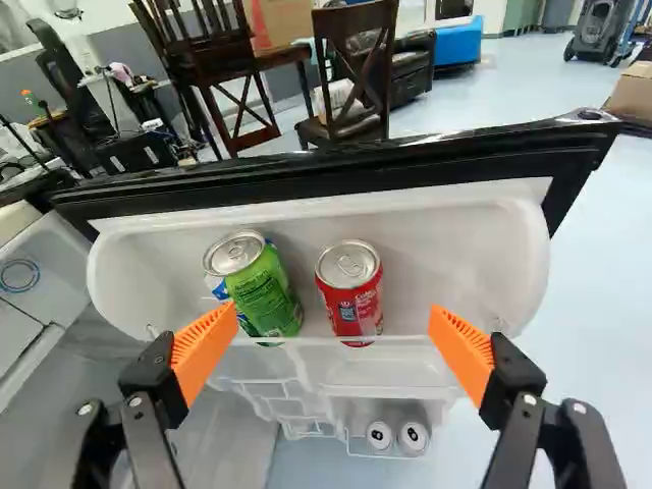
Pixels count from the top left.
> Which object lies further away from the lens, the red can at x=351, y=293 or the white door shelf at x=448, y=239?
The white door shelf
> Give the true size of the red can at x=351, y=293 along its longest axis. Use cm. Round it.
10 centimeters
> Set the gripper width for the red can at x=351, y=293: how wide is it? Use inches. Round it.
2 inches
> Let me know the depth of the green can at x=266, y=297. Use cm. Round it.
21 centimeters
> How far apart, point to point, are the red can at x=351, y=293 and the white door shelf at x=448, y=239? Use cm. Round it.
10 centimeters
